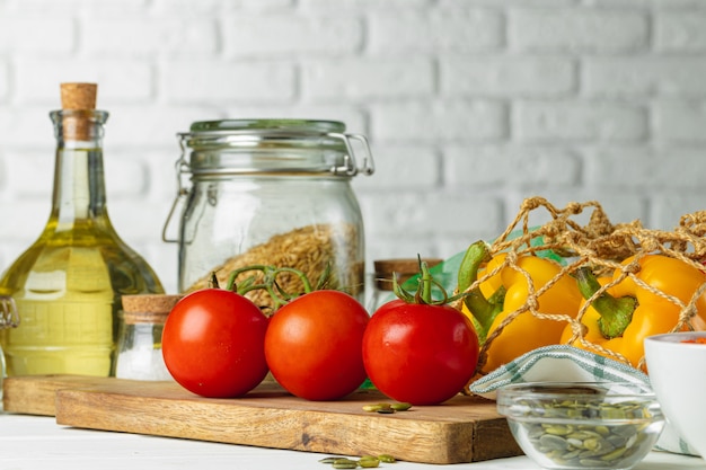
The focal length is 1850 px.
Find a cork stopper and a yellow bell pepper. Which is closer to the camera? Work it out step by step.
Cork stopper: pixel (398, 271), depth ≈ 138.9 cm
Yellow bell pepper: pixel (514, 301), depth ≈ 118.4 cm
Depths: 118.4 < 138.9
Answer: yellow bell pepper
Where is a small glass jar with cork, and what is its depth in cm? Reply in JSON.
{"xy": [142, 337], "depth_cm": 131.3}
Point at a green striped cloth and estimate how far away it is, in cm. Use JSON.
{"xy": [573, 372], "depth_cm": 111.7}
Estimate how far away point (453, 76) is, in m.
1.851
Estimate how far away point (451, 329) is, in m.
1.126
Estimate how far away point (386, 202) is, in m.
1.835
